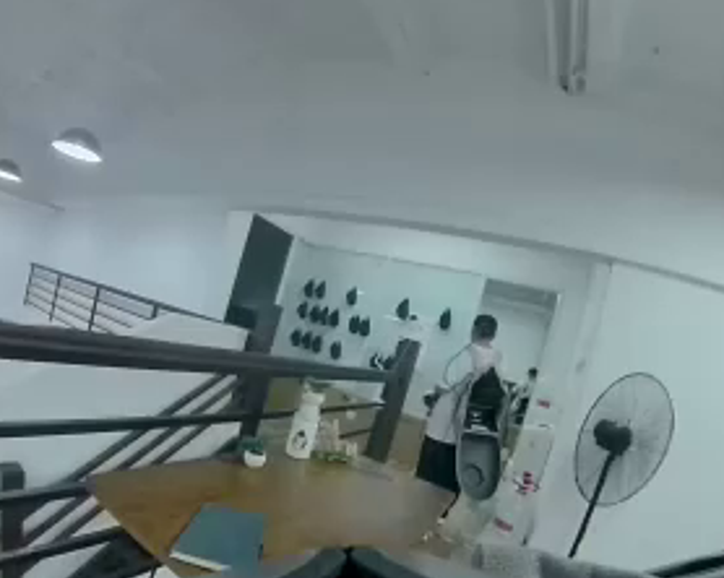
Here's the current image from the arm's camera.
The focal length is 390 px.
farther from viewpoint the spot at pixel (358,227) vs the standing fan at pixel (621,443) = spot at pixel (358,227)
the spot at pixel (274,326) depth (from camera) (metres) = 3.66
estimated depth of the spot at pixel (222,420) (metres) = 1.23
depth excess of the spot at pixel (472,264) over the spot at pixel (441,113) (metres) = 1.58
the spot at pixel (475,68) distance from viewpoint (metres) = 3.22
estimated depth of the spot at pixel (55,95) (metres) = 3.62
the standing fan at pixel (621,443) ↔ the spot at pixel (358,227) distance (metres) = 4.01
